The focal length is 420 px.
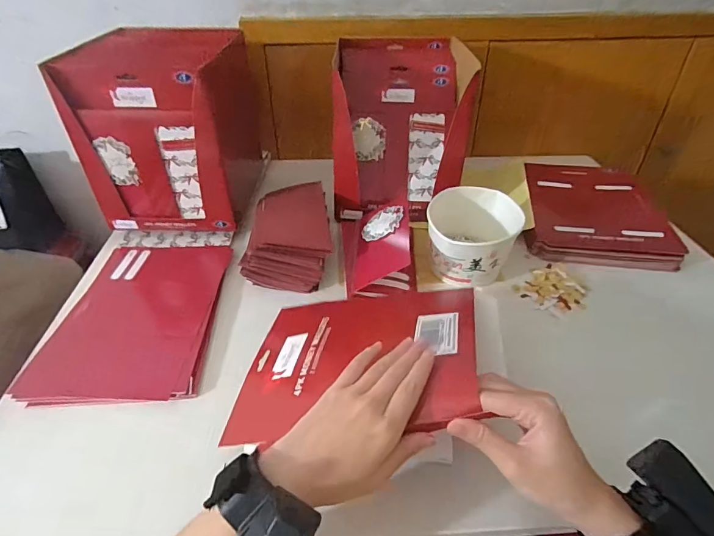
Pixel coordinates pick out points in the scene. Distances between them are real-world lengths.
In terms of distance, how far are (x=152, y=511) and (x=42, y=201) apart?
29.94 inches

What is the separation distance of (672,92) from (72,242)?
1.314m

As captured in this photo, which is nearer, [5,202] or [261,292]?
[261,292]

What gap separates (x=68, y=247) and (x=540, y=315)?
965 mm

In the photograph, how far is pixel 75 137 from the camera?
57.3cm

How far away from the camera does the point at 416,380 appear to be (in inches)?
12.78

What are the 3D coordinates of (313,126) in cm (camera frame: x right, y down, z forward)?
(-9.4, -31.0, 92.6)

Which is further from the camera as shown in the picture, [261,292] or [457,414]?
[261,292]

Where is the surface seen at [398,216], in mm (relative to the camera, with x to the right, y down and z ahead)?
(59, -74, 606)

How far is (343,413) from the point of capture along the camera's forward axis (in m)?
0.308

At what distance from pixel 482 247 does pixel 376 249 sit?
0.143m

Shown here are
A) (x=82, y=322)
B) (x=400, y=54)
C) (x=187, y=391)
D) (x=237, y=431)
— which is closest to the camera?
(x=237, y=431)

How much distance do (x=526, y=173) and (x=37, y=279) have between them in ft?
2.975

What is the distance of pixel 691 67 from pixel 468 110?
55.9 cm

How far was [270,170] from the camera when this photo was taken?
0.869m

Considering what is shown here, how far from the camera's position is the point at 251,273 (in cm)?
56.7

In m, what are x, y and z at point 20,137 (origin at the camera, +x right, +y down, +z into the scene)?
(-0.723, -0.281, 0.911)

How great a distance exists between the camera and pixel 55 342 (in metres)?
0.516

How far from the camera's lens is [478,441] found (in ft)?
0.990

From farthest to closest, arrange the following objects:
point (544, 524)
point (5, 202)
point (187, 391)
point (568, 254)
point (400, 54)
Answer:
point (5, 202), point (400, 54), point (568, 254), point (187, 391), point (544, 524)

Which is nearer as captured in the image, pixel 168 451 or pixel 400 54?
pixel 168 451

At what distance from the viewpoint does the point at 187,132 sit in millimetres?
561

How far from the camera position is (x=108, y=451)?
458 mm
